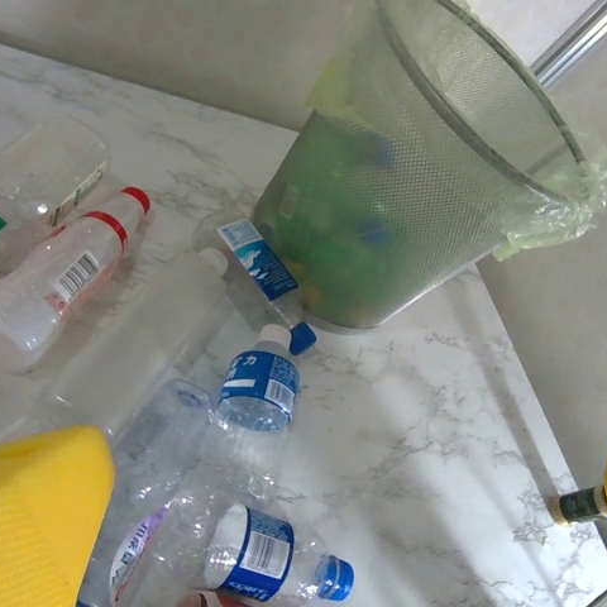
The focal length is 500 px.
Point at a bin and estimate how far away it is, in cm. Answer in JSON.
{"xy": [431, 165], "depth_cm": 37.4}
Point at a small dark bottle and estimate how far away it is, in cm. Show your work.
Pixel: (577, 506)
Edge pixels: (576, 491), (581, 522)
Apparent size = √((581 − 576)² + (522 − 491)²) = 31 px
True size ≈ 3.7 cm
Depth = focal length × true size / apparent size = 500 × 3.7 / 31 = 59.7 cm
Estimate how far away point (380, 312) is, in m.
0.547
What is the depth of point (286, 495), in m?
0.436
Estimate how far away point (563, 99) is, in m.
0.799
